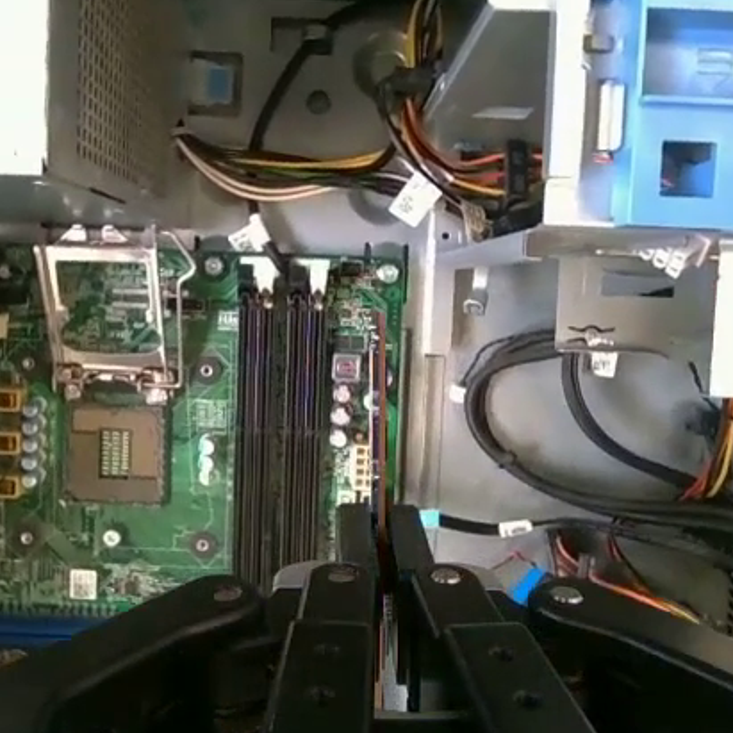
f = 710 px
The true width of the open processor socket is 0.042 metres.
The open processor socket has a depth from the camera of 0.294 metres.
